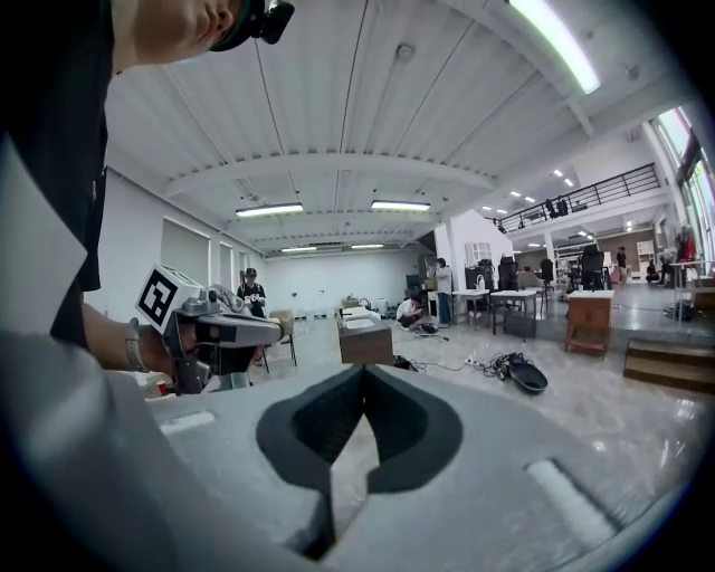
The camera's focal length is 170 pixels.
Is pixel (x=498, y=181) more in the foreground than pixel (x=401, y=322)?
Yes
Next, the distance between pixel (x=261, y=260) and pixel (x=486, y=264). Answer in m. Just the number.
6.20
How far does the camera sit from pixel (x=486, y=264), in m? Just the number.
3.67
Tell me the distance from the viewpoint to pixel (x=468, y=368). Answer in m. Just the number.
1.83
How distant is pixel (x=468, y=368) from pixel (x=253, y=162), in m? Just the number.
3.87
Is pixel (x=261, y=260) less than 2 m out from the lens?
No
